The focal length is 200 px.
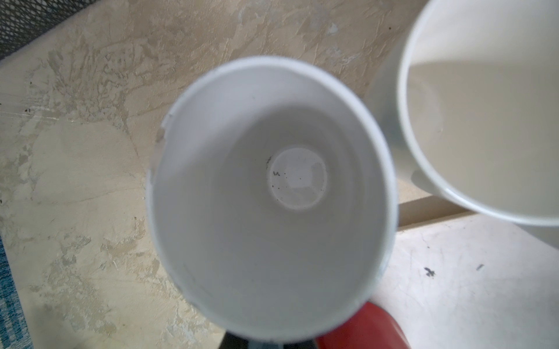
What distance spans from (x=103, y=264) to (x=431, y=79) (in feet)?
1.200

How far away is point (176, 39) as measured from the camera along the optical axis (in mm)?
172

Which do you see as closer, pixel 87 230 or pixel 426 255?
pixel 426 255

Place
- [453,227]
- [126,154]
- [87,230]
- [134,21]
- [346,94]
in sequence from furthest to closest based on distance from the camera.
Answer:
[87,230]
[126,154]
[134,21]
[453,227]
[346,94]

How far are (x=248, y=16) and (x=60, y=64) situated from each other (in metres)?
0.207

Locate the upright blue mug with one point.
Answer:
[272,211]

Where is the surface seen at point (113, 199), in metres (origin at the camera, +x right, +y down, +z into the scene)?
(-0.172, 0.032, 0.216)

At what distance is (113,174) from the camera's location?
8.29 inches

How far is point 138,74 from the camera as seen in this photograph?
18.5cm

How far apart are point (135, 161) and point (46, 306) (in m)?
0.265

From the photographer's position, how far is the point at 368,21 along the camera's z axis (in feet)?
0.452

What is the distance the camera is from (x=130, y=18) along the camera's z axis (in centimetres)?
17.8

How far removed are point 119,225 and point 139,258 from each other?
4.1 centimetres

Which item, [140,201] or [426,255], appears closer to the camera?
[426,255]

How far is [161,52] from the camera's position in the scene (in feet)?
0.581

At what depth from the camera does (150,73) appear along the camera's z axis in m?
0.182

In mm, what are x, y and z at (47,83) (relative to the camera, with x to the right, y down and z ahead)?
(-241, -87, 211)

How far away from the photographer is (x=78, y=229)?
0.770 ft
